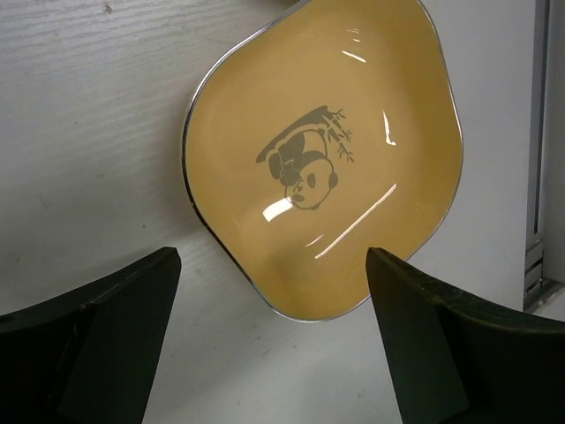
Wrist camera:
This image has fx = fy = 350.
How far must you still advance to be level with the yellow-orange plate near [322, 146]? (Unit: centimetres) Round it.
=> 6
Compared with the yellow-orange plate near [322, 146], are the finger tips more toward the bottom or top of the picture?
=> bottom
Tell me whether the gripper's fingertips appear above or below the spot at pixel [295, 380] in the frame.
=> above
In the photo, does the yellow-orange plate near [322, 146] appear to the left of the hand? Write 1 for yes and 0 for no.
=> 0
